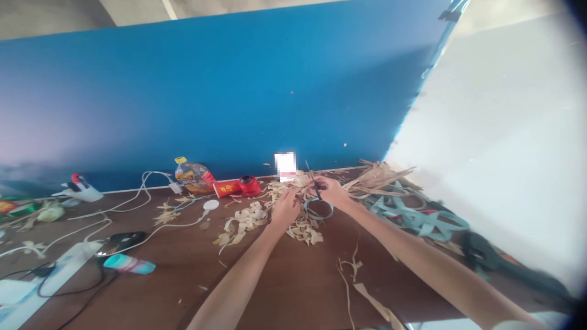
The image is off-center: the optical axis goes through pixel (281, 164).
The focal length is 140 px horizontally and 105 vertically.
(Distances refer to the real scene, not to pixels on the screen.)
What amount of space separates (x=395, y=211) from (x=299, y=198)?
268 mm

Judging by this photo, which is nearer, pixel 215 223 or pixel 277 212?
pixel 277 212

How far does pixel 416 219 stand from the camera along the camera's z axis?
37.1cm

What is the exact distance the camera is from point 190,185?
52.9 centimetres

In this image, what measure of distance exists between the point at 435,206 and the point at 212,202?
2.247ft

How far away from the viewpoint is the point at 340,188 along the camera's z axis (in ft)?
1.189

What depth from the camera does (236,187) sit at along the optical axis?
539 millimetres

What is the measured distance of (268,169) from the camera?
599 mm

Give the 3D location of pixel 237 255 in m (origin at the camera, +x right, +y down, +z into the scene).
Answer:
(-0.107, 0.296, 0.352)

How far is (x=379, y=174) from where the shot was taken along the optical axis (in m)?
0.463

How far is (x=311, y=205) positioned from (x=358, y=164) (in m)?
0.317

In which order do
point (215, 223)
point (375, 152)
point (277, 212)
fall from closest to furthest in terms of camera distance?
point (277, 212) < point (215, 223) < point (375, 152)

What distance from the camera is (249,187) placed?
0.498 meters

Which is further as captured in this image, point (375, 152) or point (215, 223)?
point (375, 152)

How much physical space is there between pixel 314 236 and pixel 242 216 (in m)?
0.218

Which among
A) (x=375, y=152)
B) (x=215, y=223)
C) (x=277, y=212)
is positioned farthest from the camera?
(x=375, y=152)

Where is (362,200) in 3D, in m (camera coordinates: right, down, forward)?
(0.253, 0.149, 0.450)

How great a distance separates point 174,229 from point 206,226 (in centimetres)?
9.0

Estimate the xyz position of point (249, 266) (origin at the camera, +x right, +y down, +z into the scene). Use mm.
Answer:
(-65, 277, 294)

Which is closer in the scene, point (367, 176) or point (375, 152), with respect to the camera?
point (367, 176)

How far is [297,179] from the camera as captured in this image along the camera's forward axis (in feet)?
1.795

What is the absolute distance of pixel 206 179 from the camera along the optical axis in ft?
1.755

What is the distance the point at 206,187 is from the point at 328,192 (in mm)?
449
